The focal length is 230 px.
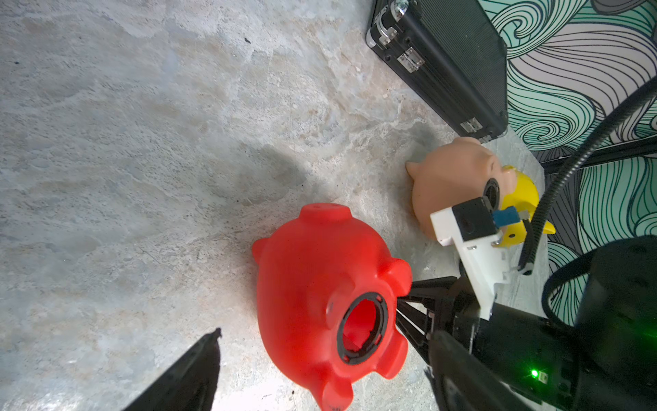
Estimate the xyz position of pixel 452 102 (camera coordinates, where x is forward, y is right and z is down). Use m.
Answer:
(0.370, 0.208, -0.163)

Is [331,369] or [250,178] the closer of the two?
[331,369]

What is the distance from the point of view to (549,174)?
73.0cm

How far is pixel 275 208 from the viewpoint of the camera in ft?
0.748

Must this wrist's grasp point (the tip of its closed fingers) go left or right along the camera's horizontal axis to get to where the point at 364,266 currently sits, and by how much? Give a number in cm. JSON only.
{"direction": "right", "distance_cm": 2.5}

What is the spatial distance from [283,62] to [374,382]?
13.95 inches

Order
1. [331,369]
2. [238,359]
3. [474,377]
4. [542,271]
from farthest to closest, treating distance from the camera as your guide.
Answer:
1. [542,271]
2. [238,359]
3. [331,369]
4. [474,377]

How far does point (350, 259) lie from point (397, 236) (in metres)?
0.195

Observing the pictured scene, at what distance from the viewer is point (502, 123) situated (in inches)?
15.50

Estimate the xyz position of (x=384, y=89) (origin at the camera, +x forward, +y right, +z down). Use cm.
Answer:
(33.5, 8.9, -16.4)

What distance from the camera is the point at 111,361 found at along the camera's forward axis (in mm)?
155

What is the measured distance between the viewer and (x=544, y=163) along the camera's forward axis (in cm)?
73.6

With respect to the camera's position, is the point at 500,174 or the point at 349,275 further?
the point at 500,174

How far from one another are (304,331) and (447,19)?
0.425 metres

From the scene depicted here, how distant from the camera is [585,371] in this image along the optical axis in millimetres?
149

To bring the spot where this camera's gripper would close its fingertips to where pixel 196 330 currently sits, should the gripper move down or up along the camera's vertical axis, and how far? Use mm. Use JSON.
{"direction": "down", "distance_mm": 39}

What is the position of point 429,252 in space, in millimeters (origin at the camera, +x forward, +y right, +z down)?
(348, 160, 61)

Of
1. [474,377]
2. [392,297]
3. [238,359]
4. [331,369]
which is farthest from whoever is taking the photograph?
[238,359]

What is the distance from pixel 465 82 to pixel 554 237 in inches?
24.86

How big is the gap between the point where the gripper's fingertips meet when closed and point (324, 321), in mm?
25

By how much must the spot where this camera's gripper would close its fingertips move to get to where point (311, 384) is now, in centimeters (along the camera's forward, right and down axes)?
(3.4, -0.7, 4.1)

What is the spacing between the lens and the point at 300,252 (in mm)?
141

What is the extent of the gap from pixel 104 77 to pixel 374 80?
29.2cm

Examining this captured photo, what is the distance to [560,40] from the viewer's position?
451 mm

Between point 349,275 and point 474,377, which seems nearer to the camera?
point 474,377

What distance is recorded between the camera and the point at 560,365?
15.7 centimetres

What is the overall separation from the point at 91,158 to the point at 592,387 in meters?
0.363
